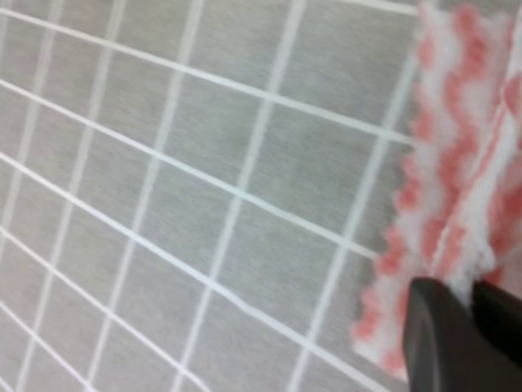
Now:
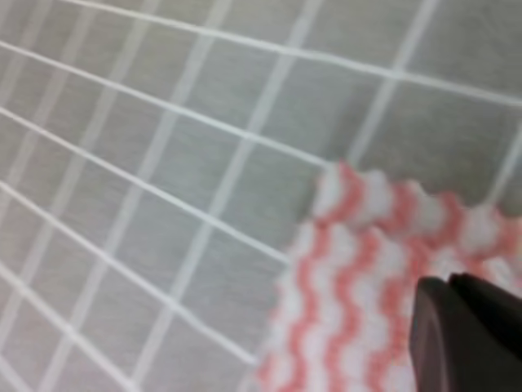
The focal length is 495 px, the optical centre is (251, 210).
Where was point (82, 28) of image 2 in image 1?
out of view
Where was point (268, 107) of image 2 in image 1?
out of view
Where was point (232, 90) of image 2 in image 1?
out of view
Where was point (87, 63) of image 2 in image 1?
out of view
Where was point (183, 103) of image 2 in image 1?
out of view
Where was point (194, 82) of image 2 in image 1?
out of view
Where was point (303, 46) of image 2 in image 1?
out of view
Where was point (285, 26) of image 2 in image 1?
out of view
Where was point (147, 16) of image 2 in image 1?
out of view
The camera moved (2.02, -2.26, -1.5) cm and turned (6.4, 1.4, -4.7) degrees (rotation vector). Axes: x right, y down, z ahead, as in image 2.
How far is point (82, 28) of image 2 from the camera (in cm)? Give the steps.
Same point in image 1: out of view, so can't triangulate
Depth ~ 34.1 cm
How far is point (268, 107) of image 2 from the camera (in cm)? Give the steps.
Same point in image 1: out of view, so can't triangulate
Depth ~ 24.1 cm
